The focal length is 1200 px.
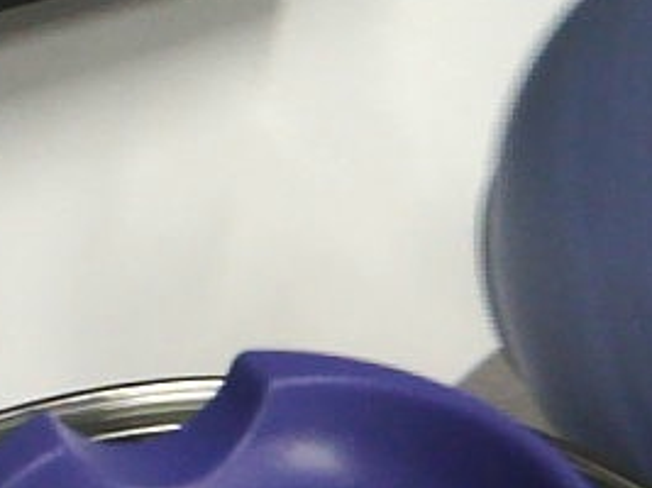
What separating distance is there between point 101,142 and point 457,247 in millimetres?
298

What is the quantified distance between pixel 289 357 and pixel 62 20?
0.297 meters

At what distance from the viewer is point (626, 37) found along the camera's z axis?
0.759 ft

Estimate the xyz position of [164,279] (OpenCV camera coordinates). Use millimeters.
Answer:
(-64, 14, 473)

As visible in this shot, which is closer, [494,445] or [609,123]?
[494,445]

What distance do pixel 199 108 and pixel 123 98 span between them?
0.140ft

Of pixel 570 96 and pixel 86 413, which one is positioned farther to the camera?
pixel 570 96

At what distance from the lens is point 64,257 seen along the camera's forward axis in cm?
42.4

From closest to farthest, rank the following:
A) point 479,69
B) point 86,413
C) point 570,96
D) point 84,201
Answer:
point 86,413
point 570,96
point 84,201
point 479,69

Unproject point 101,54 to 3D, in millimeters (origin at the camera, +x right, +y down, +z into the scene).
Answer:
(-79, -66, 421)

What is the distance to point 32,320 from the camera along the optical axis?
0.417 meters

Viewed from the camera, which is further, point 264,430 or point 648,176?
point 648,176

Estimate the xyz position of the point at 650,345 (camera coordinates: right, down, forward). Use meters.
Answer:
(0.058, 0.018, 0.219)

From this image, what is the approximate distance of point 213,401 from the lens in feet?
0.428

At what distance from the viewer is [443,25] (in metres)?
0.614

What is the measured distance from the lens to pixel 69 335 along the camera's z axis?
434 mm

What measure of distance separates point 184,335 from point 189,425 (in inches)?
14.37

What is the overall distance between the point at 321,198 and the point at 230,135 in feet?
0.252

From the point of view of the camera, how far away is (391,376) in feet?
0.422

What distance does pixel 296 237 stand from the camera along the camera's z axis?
1.782 feet

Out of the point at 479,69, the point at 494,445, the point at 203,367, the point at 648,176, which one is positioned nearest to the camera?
the point at 494,445

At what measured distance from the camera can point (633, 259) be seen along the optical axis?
0.715ft
